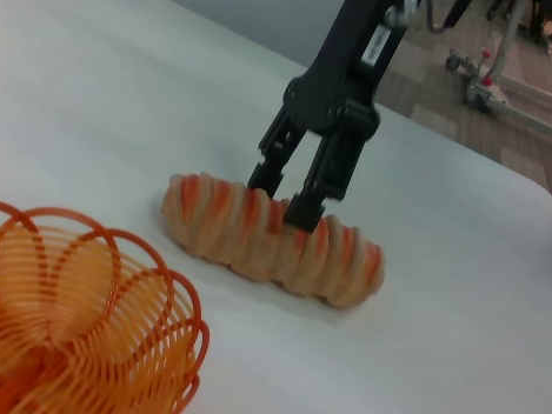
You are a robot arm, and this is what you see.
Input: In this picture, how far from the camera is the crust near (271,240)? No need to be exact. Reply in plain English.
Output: The distance between the lens and the crust near (271,240) is 40 cm.
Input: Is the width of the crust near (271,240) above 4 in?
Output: No.
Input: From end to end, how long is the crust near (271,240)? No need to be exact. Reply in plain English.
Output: At full length, the crust near (271,240) measures close to 13 cm.
